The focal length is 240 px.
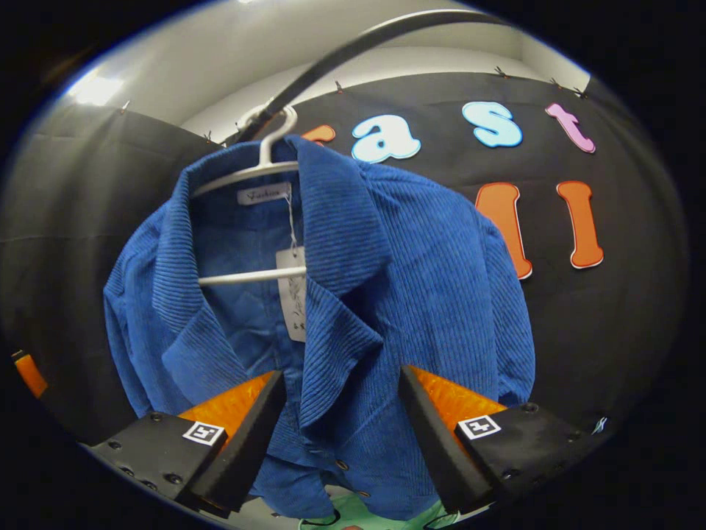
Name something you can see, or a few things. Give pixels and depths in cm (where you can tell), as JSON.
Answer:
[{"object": "green laundry hamper", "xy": [368, 520]}, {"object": "blue ribbed corduroy jacket", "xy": [394, 280], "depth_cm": 15.7}, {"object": "white plastic hanger", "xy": [261, 165]}]

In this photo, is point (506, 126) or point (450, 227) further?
point (506, 126)

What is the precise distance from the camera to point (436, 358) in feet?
0.475

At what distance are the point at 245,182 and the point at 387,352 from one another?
0.198 meters

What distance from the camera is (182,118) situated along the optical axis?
1.605 meters

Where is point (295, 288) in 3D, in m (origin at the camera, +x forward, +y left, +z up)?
(0.188, 0.047, -0.022)

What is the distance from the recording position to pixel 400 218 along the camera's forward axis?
168 mm

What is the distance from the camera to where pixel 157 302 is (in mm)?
132

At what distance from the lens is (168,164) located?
68.8 centimetres

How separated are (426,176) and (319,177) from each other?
591mm

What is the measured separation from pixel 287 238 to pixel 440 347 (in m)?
0.157

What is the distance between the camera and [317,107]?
2.691 ft

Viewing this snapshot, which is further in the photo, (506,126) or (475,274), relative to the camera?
(506,126)

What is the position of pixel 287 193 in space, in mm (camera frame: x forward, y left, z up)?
(194, 57, 71)

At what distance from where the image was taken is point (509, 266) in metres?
0.168

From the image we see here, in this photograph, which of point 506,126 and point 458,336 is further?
point 506,126

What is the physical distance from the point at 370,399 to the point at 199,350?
0.131 m

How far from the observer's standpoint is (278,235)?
0.198 metres
